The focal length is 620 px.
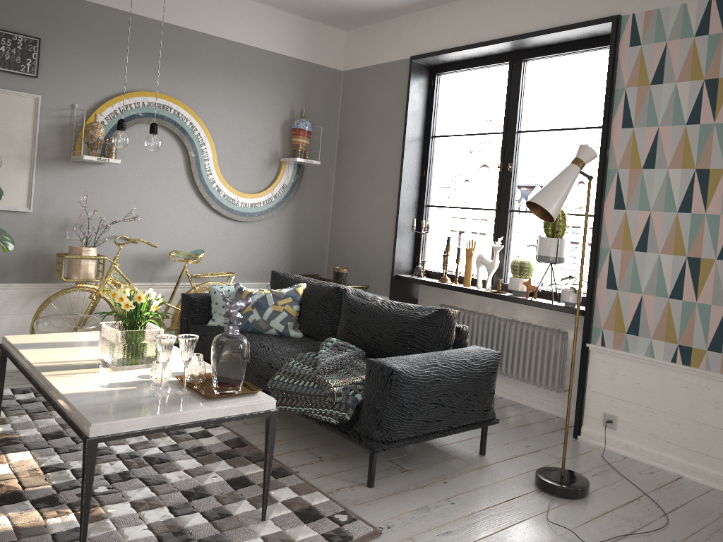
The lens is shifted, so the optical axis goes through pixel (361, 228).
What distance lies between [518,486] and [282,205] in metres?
3.27

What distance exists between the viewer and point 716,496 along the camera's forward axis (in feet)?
10.4

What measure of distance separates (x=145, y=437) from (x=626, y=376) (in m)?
2.73

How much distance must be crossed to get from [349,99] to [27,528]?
14.5 ft

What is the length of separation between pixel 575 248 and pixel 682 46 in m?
36.4

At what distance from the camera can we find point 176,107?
16.1ft

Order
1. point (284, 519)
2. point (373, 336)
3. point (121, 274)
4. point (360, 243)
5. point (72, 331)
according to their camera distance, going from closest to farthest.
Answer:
point (284, 519)
point (373, 336)
point (72, 331)
point (121, 274)
point (360, 243)

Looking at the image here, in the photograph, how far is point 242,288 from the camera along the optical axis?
4340 mm

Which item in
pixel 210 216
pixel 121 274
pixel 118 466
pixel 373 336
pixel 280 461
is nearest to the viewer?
pixel 118 466

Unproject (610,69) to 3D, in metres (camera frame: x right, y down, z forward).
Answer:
(1.53, -0.98, 3.84)

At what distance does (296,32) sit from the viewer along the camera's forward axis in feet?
18.4

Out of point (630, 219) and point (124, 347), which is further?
point (630, 219)

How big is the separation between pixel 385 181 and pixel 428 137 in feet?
1.72

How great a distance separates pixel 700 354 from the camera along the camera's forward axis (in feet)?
11.1

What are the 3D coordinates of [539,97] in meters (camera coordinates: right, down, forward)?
(11.60, -8.55, 40.65)

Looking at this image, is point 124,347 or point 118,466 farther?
point 118,466

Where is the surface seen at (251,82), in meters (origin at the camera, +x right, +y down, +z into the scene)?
(-0.94, -1.25, 5.34)

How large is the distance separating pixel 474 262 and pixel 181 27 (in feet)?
133

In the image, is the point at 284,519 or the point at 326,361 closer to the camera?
the point at 284,519

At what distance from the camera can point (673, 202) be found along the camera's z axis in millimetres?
3535

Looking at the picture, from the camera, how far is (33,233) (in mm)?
4344

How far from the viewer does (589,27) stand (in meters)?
3.99

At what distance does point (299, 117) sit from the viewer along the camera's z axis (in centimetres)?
568
